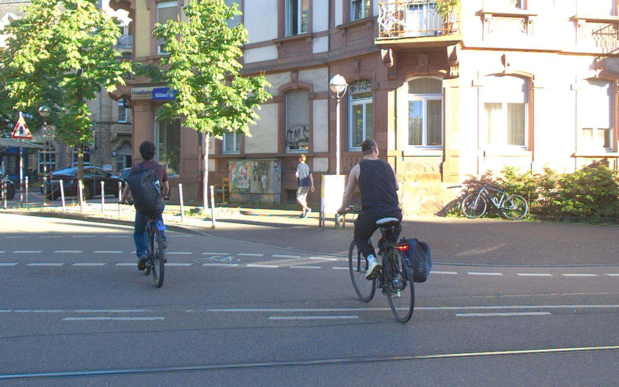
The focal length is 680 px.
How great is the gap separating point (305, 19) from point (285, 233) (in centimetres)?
1112

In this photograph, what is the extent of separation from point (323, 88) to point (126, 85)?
7442 millimetres

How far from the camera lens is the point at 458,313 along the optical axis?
7.24 metres

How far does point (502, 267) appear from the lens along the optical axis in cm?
1181

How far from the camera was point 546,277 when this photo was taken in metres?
10.2

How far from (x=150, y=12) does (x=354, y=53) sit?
34.8ft

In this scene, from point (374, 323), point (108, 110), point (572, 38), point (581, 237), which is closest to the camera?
point (374, 323)

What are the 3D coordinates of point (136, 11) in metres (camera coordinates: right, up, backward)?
(-6.96, 7.00, -27.46)

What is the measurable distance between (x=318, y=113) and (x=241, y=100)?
159 inches

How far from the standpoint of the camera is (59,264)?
36.7 feet

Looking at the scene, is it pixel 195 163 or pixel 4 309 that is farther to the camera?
pixel 195 163

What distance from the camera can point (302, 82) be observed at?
22.7 metres

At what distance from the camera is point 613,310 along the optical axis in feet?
24.2

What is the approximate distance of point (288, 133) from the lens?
23.4 meters

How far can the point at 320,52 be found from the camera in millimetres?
22171

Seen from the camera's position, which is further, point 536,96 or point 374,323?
point 536,96

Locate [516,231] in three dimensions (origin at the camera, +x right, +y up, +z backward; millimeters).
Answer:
(4985, -874, -16281)

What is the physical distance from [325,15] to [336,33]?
1.06 meters

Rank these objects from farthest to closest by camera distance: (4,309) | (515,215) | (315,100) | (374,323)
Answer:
(315,100) > (515,215) > (4,309) > (374,323)

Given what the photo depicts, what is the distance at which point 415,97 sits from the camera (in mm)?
19437

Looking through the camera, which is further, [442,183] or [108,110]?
[108,110]

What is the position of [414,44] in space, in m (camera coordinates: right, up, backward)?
(2.77, 3.75, -17.87)

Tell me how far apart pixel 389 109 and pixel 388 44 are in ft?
6.37
